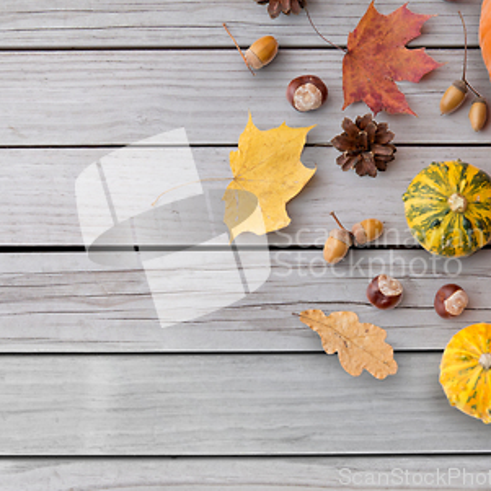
How far would I have to move to get from the acorn seen at x=336, y=243 to the red maple leaf seen at x=384, y=59 in a straight line? Reply in plain English. The 3D distance between the acorn seen at x=336, y=243 and the red maple leaf seen at x=384, y=59 comes to 14.7 cm.
Across, is the red maple leaf seen at x=384, y=59 bigger than 5 cm? yes
Give your best guess for how wide the pine cone seen at x=364, y=145 is. Reply in plain English. To fit around the pine cone seen at x=364, y=145, the fingers should spread 4.4 cm.
What's the biggest dimension of the yellow maple leaf seen at x=265, y=178? Reply in plain English. From one end to the other, the yellow maple leaf seen at x=265, y=178 is roughly 9.4 cm.
Need to know how long the acorn seen at x=336, y=243 is before moving on. Reply in plain English. At its longest, the acorn seen at x=336, y=243 measures roughly 3.2 cm.
How wide should I open the fingers to get around the acorn seen at x=336, y=243? Reply in plain English. In reality, the acorn seen at x=336, y=243 is 1.9 cm wide.
